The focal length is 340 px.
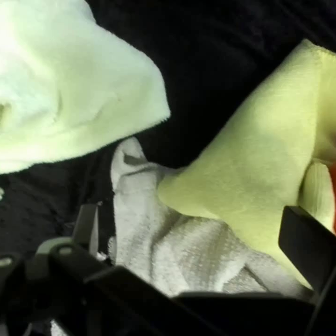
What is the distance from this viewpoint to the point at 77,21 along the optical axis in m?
0.18

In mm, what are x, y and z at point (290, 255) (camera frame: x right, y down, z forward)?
(53, 39, 159)

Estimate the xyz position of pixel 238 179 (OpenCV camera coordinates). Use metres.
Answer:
(0.042, 0.007, 0.215)

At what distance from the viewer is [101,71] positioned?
19.3cm

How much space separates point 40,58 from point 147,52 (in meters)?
0.09

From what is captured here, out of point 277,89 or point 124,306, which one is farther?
point 277,89

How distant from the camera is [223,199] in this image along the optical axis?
0.22 meters

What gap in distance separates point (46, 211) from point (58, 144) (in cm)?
10.1

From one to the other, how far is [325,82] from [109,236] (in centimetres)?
21.1

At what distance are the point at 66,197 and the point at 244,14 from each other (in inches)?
7.69

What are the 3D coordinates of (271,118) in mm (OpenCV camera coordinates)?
(64, -31, 224)

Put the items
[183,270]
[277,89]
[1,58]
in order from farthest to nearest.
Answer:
1. [183,270]
2. [277,89]
3. [1,58]

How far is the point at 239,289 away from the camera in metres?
0.27

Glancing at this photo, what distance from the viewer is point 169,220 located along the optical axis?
26.3 centimetres

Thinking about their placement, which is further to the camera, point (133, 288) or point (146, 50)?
point (146, 50)

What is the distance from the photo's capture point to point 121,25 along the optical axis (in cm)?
24.2

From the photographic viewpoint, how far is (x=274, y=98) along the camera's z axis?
22.6cm

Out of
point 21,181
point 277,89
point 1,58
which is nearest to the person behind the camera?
point 1,58

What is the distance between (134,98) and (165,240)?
0.352ft

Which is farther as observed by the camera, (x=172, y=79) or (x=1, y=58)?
(x=172, y=79)

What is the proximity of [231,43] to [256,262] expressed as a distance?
167 millimetres

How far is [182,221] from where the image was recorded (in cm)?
26.2

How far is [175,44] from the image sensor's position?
0.831ft
